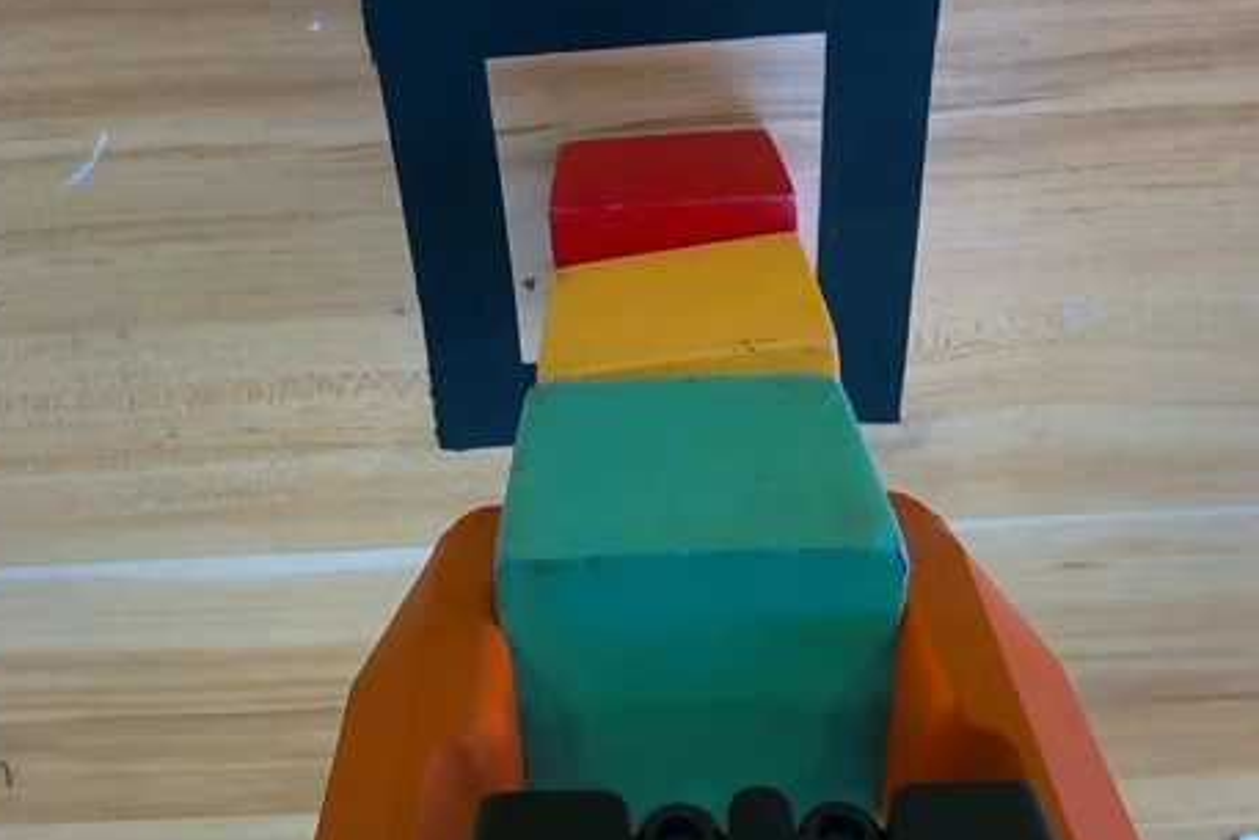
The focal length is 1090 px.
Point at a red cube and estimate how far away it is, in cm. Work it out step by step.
Location: (692, 188)
Edges: (548, 207), (782, 170)
Span in pixels = √((782 - 548)² + (207 - 170)²) = 237 px
Real span ≈ 4.0 cm
Distance = focal length × real span / span in pixels = 1090 × 4.0 / 237 = 18.4 cm
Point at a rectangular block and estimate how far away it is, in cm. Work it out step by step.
Location: (728, 307)
Edges: (545, 308), (824, 305)
Span in pixels = √((824 - 545)² + (308 - 305)²) = 279 px
Real span ≈ 4.1 cm
Distance = focal length × real span / span in pixels = 1090 × 4.1 / 279 = 16.0 cm
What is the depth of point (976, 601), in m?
0.11
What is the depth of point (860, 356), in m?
0.23
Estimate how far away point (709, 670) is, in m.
0.11
